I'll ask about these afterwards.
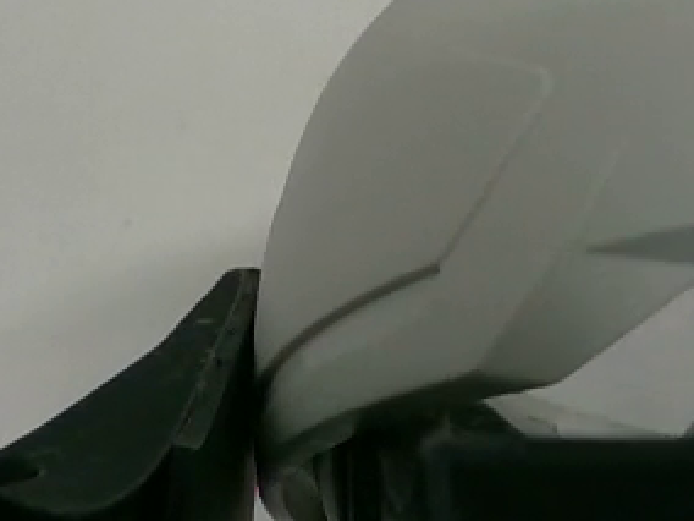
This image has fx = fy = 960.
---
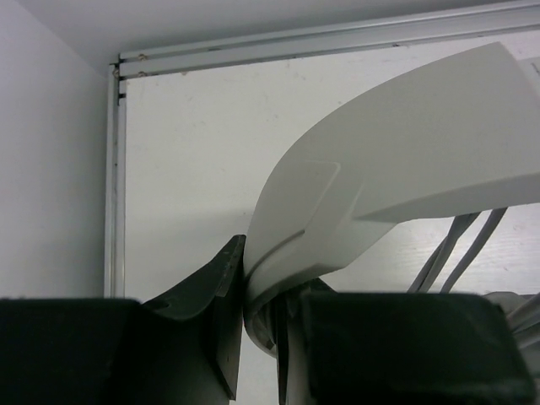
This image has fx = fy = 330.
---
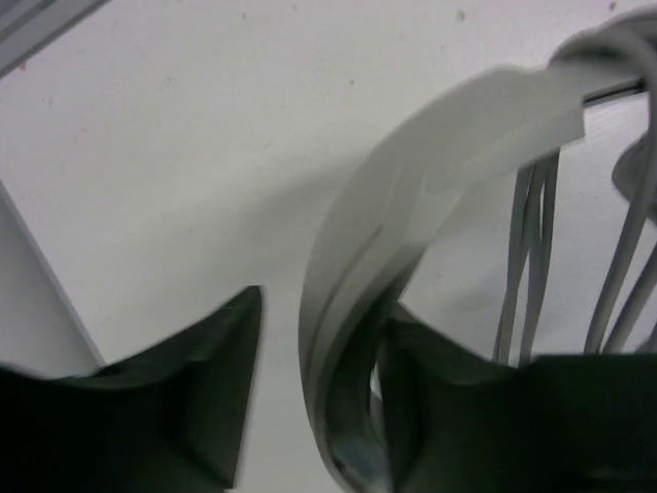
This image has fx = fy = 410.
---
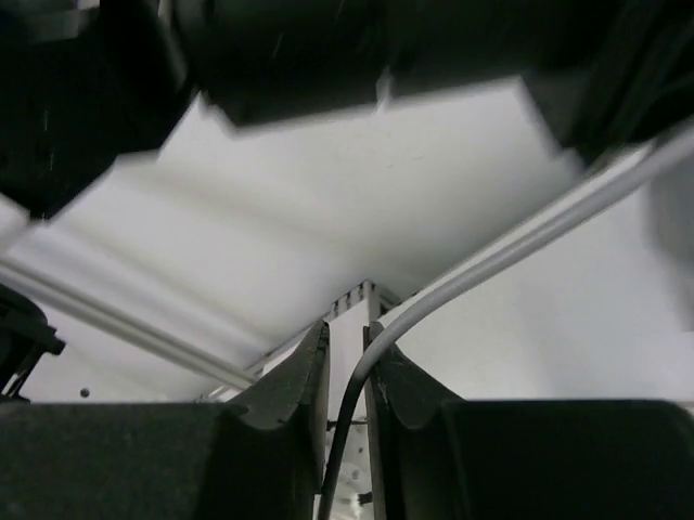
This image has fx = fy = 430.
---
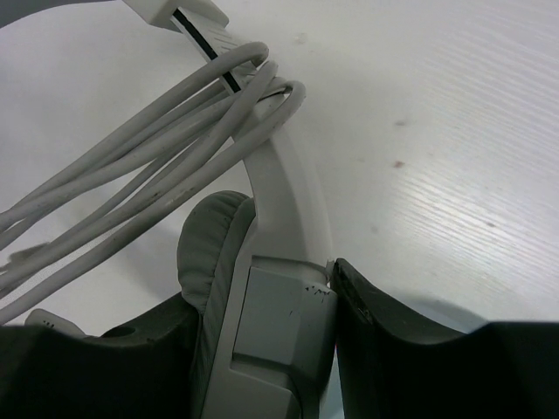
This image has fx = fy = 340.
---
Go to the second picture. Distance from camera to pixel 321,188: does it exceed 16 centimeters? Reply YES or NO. NO
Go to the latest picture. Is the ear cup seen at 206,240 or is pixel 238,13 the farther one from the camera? Pixel 238,13
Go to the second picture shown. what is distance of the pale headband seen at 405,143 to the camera 7.1 centimeters
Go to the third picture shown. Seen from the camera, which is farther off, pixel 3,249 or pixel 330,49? Pixel 3,249
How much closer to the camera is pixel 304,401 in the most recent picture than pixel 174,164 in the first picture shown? 34.8 centimeters
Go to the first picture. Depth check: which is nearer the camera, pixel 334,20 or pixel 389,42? Pixel 389,42
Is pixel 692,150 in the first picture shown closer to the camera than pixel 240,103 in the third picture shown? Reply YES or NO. YES
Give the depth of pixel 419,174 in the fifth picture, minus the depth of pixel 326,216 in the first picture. 12.8 centimeters
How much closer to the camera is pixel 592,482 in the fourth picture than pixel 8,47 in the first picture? 42.8 centimeters
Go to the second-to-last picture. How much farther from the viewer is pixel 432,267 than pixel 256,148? 12.9 centimeters
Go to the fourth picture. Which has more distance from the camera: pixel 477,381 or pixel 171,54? Pixel 477,381
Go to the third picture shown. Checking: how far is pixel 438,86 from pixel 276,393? 33.2 centimeters
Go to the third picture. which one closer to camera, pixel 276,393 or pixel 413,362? Pixel 413,362
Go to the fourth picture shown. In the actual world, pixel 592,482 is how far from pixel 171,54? 14.3 centimeters
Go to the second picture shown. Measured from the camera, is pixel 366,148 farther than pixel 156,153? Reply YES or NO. NO
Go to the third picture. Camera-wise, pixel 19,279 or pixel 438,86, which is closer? Pixel 438,86
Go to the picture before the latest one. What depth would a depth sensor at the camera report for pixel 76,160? 11.9 centimeters
